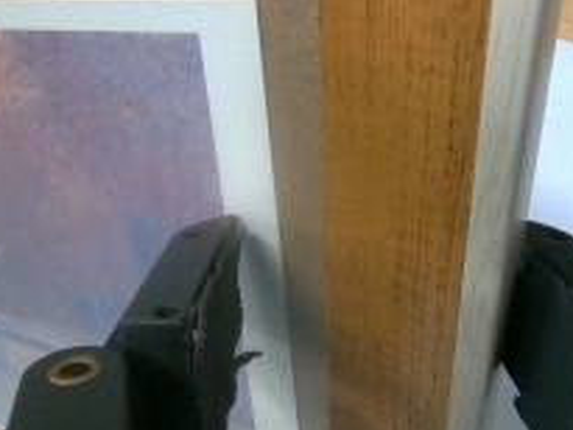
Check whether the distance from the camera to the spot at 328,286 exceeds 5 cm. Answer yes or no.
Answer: Yes
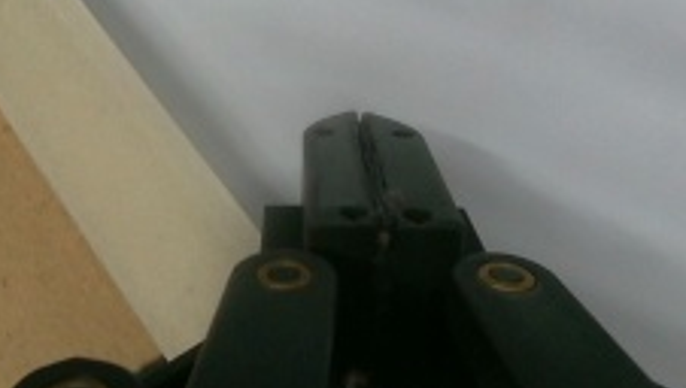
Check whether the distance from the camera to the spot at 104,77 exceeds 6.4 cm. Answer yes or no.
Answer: Yes
